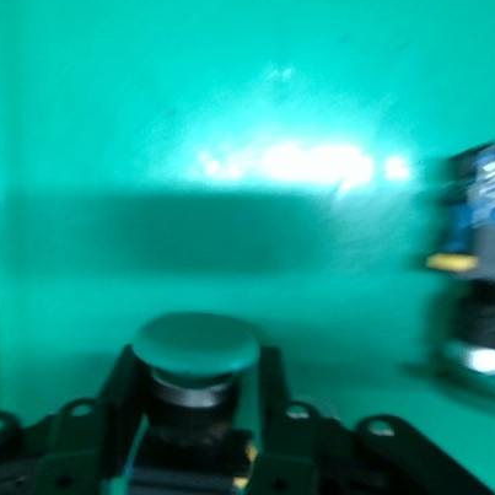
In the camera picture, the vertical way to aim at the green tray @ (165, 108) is up.
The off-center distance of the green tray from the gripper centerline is 1.4 cm to the left.
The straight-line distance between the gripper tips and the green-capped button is 3.1 cm.
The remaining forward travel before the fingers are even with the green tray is 1.7 cm.
